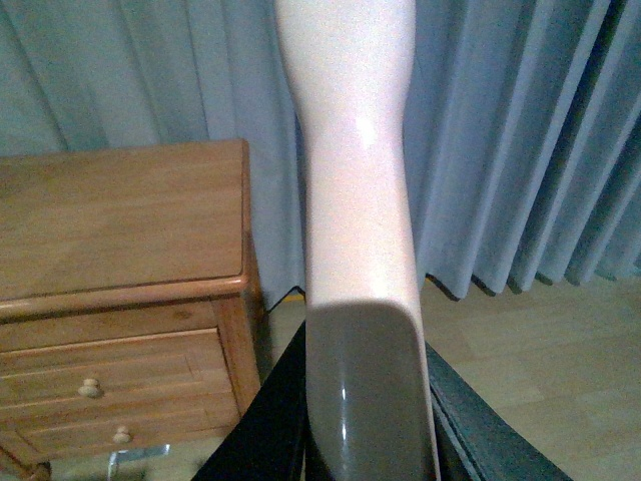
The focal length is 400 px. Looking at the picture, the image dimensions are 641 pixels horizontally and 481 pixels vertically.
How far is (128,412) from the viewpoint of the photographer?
0.619 metres

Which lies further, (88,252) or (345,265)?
(88,252)

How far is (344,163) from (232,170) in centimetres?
64.5

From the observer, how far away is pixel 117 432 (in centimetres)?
64.9

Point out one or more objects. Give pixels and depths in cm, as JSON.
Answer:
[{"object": "brush", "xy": [355, 180], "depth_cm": 8.4}]

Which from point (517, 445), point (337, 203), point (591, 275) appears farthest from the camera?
point (591, 275)

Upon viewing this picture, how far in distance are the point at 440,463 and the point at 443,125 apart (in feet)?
2.587

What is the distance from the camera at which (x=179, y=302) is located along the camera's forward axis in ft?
1.613

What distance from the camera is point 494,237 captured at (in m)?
1.000

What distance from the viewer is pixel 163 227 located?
56.5cm

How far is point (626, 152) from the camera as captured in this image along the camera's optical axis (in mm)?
891

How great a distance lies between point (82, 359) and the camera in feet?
1.719

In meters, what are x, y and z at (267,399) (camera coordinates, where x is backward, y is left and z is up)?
(-0.070, 0.009, -0.027)

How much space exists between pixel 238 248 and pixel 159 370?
21.5 centimetres

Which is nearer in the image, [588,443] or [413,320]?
[413,320]

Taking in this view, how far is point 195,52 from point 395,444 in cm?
74.1

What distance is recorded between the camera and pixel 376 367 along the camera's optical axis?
0.071m

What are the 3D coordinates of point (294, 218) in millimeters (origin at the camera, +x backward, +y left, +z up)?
(-923, 58, 60)
